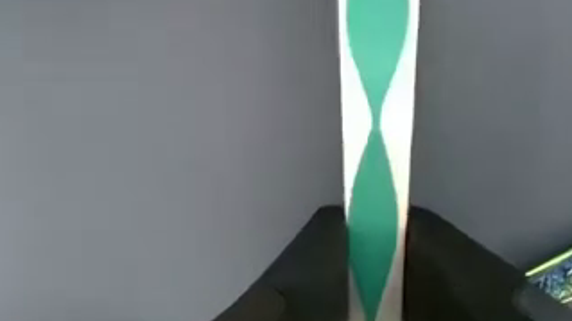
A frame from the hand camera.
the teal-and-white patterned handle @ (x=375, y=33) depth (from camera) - 3 inches
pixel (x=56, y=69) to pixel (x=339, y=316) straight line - 3 inches
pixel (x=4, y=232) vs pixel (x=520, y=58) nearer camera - pixel (x=520, y=58)
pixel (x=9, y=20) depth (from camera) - 4 inches
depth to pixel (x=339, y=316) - 3 inches
